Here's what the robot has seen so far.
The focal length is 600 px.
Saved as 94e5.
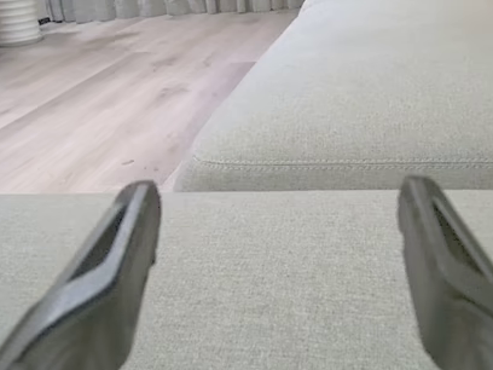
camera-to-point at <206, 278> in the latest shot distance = 36 cm
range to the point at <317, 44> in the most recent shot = 102 cm
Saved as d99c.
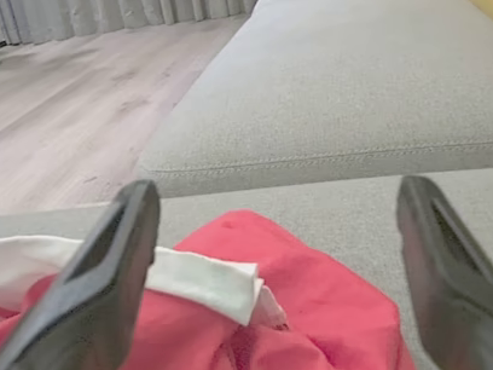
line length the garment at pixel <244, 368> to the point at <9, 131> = 213 cm
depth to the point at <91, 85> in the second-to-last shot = 240 cm
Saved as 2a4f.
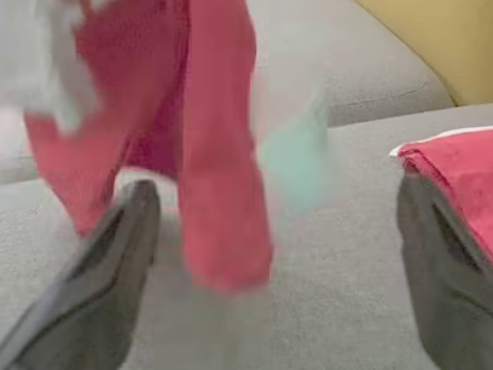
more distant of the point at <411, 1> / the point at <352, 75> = The point at <411, 1>
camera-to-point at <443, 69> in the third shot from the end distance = 79 cm
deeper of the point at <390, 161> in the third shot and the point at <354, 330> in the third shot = The point at <390, 161> in the third shot
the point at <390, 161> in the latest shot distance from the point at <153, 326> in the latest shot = 21 cm
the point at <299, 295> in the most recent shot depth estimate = 30 cm
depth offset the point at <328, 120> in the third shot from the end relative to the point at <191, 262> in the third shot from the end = 31 cm
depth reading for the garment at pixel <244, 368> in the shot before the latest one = 23 cm
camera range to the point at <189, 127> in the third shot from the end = 181 cm
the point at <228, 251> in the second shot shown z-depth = 30 cm
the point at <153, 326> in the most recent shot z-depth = 30 cm
